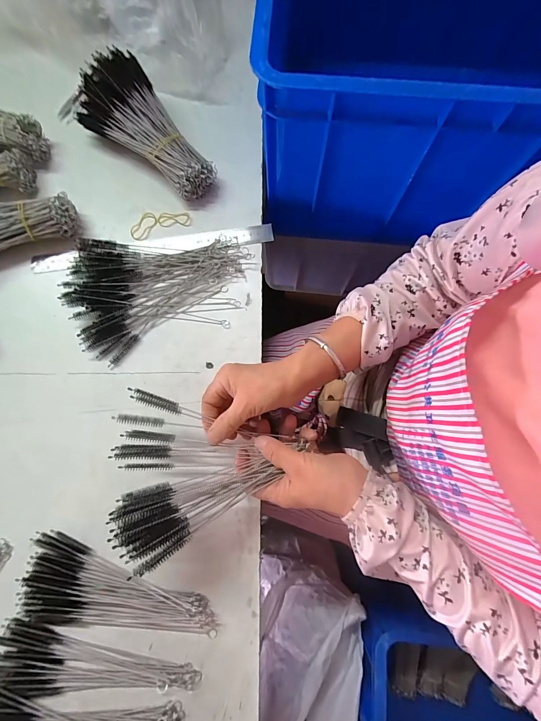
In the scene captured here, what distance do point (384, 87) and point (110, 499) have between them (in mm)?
509

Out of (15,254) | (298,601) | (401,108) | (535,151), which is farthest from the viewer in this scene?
(298,601)

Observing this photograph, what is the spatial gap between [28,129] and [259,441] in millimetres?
519

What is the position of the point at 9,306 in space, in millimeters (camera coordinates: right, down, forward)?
(-344, -71, 420)

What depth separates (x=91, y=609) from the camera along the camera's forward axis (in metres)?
0.349

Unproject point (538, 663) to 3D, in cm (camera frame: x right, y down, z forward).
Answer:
(19.2, 21.7, 22.8)

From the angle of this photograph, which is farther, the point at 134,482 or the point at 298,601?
the point at 298,601

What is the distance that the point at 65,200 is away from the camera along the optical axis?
1.373ft

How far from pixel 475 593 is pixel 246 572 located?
0.229 metres

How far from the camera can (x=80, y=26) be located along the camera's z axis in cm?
44.3

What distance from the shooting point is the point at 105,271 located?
407 mm

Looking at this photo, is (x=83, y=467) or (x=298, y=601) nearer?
(x=83, y=467)

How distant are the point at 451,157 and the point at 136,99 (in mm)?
400

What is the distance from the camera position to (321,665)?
509mm

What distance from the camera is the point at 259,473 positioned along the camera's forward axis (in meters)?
0.328

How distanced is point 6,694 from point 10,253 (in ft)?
1.638

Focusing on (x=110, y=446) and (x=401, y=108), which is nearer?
(x=401, y=108)

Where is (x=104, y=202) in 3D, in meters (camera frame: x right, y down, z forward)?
(-0.236, -0.225, 0.454)

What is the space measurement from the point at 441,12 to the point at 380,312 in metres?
0.663

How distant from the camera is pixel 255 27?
0.973 feet

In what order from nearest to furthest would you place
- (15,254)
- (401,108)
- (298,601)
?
(401,108) → (15,254) → (298,601)

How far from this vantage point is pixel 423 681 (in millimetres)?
661

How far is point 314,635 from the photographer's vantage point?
553mm
